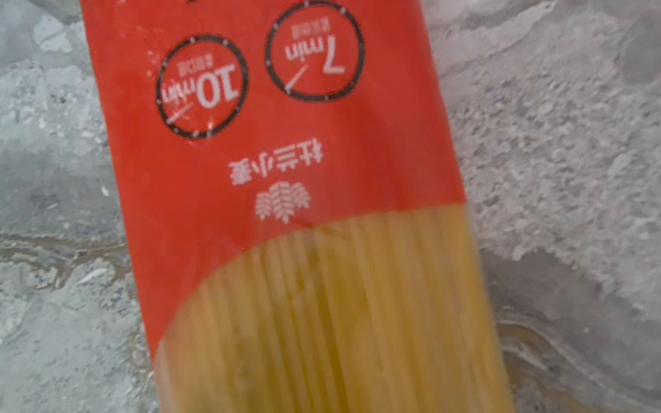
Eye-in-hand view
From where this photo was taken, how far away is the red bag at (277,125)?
roughly 3.6 inches
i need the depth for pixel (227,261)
roughly 3.5 inches
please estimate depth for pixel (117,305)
roughly 5.3 inches
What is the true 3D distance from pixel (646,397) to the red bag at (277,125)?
roughly 3.9 inches
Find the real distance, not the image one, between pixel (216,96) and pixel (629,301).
roughly 4.0 inches
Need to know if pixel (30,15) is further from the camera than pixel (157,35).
yes
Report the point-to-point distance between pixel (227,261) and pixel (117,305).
roughly 2.7 inches
